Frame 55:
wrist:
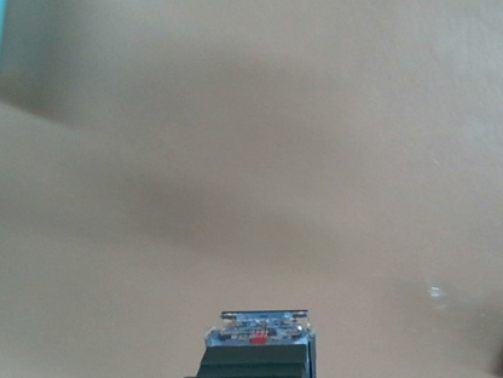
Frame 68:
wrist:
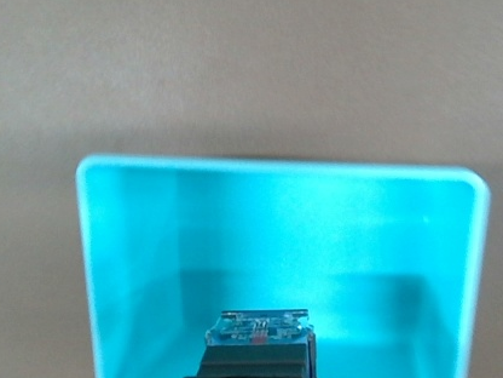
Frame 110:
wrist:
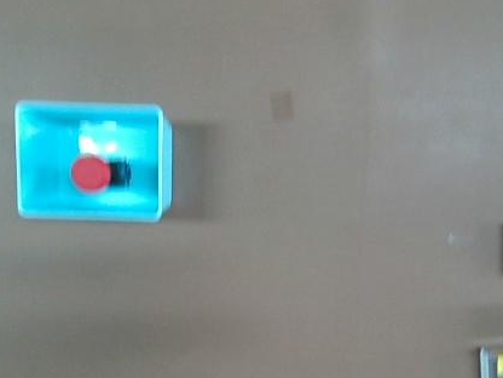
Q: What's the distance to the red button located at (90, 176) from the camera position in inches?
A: 18.2 in
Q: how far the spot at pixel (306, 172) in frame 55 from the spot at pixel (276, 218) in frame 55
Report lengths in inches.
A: 1.4 in
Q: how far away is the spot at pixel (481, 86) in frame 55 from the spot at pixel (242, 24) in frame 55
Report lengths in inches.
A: 5.5 in
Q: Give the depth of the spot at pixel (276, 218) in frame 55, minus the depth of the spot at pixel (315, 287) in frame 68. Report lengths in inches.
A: 2.9 in
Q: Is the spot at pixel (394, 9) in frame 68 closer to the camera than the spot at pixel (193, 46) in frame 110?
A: Yes
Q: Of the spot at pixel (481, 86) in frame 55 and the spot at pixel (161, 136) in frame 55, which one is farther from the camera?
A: The spot at pixel (161, 136) in frame 55
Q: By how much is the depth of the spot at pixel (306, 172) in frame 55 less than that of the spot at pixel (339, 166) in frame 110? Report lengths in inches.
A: 9.2 in
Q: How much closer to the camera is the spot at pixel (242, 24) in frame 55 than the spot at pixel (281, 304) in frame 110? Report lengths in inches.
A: 10.1 in
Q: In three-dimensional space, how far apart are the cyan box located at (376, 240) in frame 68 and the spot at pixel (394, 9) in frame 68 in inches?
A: 4.0 in
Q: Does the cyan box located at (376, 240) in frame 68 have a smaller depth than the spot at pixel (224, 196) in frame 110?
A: Yes
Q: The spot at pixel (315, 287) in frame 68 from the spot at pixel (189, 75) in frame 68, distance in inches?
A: 4.7 in
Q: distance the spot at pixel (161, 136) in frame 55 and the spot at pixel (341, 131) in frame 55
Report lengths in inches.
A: 4.5 in
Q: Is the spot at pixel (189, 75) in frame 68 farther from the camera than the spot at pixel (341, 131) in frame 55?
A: No
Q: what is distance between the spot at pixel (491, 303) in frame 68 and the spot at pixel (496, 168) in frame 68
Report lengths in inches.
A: 2.5 in
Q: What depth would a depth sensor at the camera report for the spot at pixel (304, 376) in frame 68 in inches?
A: 5.0 in
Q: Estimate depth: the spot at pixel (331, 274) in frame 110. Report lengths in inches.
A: 20.9 in
